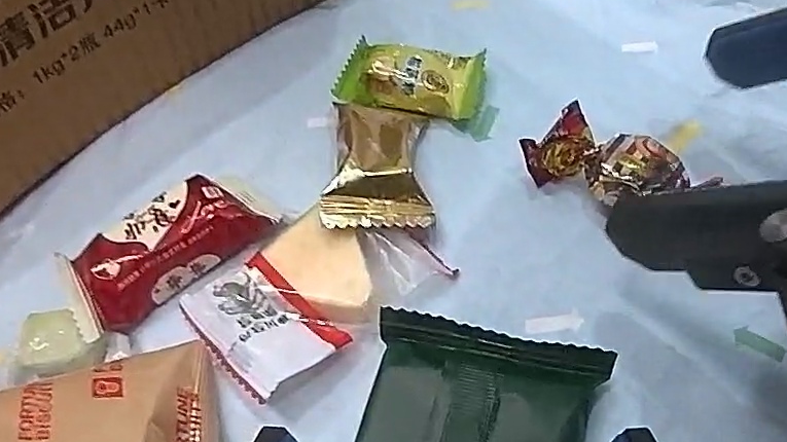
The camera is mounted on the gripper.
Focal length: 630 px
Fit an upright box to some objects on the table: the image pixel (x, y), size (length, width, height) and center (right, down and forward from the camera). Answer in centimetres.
- red candy wrapper: [198, 224], [5.8, 2.4, 1.6], [-6.0, 0.8, 16.2] cm

